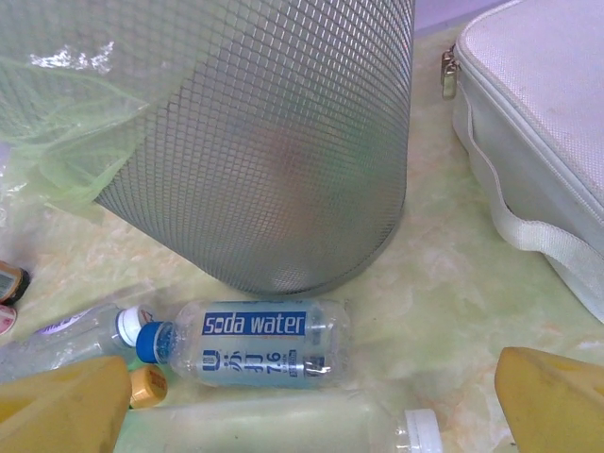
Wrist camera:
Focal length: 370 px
Q1. Estimate the distance from the camera to point (546, 101).
A1. about 8.9 inches

Q2. What's the distance between point (76, 135) and point (583, 79)?
A2. about 11.0 inches

Q3. Can you tell how far point (497, 118) is from the camera?
A3. about 9.9 inches

Q4. Which is farther away in this picture, point (76, 135) or point (260, 196)?
A4. point (260, 196)

Q5. Range to point (583, 79)?
A5. about 9.0 inches

Q6. Would point (278, 103) be more than 12 inches from the camera in this shot?
A6. no

Q7. Need depth of point (217, 320) from the camera.
A7. about 10.1 inches

Q8. I'm wondering how far point (546, 101) is from point (278, 103).
A8. about 7.5 inches

